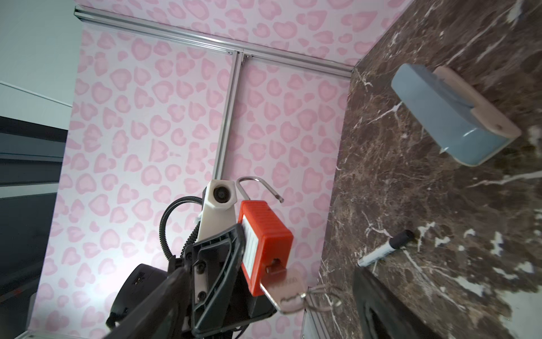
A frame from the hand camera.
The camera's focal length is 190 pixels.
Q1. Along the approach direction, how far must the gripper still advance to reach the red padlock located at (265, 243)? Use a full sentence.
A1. Depth-wise, along the approach, the red padlock located at (265, 243) lies in front of the fingers by 0.6in.

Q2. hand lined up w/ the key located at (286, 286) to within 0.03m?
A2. yes

